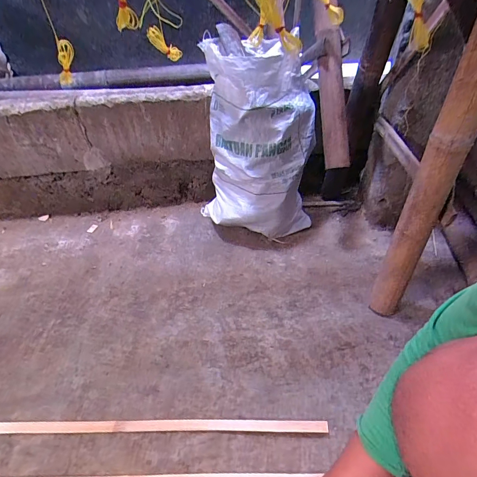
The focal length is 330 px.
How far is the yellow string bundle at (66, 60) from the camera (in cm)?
60.3
